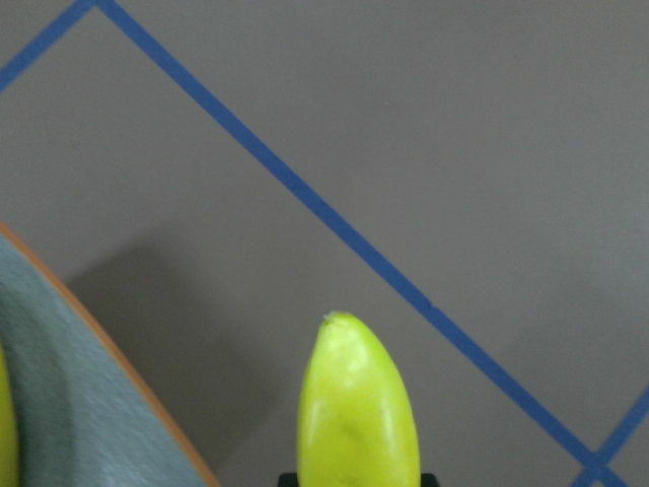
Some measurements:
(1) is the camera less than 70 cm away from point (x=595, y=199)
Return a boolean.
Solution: True
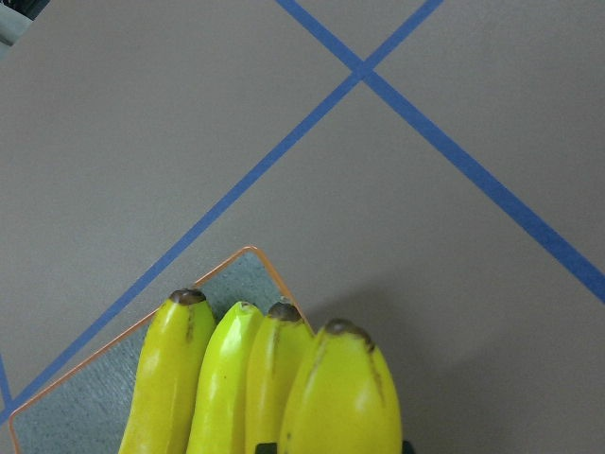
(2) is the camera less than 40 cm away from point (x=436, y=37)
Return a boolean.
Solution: True
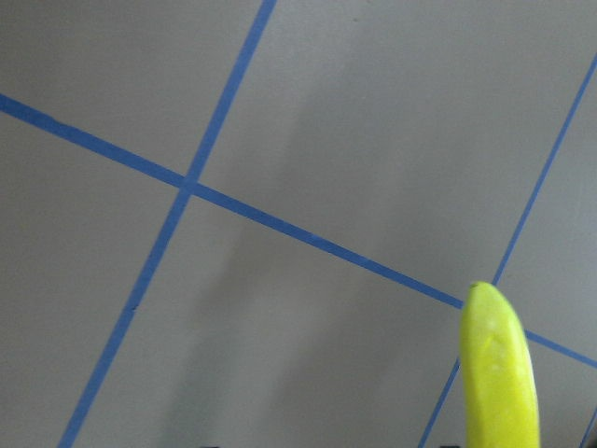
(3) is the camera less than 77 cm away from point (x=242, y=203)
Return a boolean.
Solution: True
